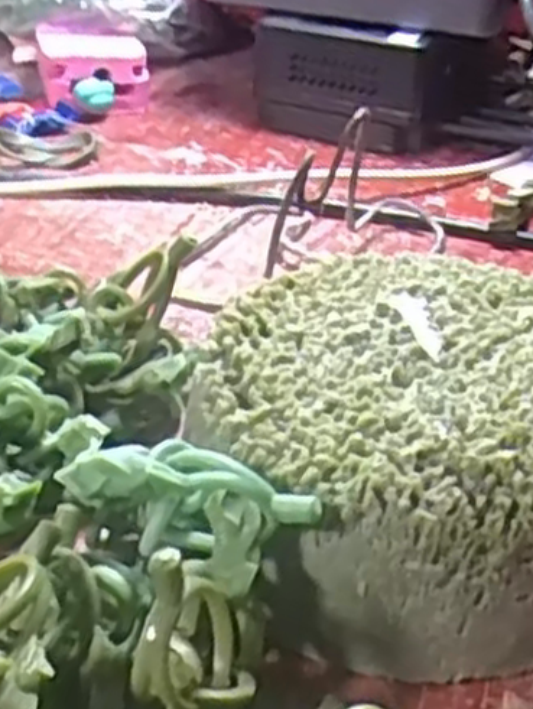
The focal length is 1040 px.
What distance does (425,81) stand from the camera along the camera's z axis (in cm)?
43.2

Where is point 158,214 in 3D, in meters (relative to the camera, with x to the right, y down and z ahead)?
(-0.041, -0.052, 0.388)

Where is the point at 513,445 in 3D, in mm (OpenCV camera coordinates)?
(49, 18, 212)

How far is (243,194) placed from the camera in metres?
0.40

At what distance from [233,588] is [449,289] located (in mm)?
96

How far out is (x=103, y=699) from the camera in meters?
0.19

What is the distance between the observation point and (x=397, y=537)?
206mm

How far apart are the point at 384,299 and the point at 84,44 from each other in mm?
302

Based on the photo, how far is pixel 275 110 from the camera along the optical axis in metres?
0.46

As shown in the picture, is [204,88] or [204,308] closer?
[204,308]

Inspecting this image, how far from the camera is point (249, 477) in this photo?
203mm

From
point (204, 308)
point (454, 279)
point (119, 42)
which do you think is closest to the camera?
point (454, 279)

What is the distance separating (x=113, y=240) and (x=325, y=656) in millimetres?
196

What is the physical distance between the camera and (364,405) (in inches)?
8.80

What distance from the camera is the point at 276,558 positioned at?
0.713ft

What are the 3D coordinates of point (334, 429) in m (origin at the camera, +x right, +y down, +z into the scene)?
(0.014, 0.015, 0.218)

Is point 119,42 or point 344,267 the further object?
point 119,42

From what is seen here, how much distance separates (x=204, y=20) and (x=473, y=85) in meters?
0.15

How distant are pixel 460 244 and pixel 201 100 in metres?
0.17

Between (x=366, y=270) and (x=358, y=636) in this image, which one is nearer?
(x=358, y=636)

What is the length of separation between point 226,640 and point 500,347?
93 mm

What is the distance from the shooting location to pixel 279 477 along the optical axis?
0.694 ft

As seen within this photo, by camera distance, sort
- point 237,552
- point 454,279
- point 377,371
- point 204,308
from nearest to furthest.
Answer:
point 237,552 < point 377,371 < point 454,279 < point 204,308
